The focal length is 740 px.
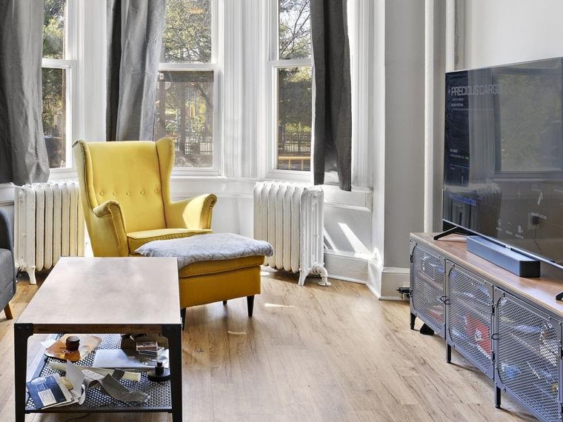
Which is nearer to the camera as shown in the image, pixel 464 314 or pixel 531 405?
pixel 531 405

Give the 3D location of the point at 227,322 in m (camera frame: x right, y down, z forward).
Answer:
(-0.31, 0.60, 4.17)

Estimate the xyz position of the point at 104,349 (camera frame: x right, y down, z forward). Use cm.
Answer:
(-74, 57, 306)

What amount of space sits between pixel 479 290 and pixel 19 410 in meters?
1.88

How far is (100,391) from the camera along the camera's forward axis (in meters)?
2.83

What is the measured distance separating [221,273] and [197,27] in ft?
6.78

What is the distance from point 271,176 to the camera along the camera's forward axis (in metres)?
5.33

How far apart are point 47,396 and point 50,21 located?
312 centimetres

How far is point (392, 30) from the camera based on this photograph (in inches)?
175

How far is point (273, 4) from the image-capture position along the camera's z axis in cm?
516

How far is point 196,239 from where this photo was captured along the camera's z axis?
4290 mm

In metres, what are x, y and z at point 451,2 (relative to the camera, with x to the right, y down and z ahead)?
(0.97, -1.22, 4.33)

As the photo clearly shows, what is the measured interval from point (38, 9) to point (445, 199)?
2.85 meters

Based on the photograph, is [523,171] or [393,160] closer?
[523,171]

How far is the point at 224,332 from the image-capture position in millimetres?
3978

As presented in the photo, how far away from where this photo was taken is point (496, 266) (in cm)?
322

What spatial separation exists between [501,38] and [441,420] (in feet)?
6.52

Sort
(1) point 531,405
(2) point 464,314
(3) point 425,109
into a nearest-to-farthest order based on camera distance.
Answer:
1. (1) point 531,405
2. (2) point 464,314
3. (3) point 425,109

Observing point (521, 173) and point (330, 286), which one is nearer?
point (521, 173)

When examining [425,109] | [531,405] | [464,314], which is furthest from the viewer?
[425,109]

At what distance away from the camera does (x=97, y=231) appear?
428cm

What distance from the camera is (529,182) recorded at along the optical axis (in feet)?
10.0

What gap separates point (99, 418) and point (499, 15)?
109 inches
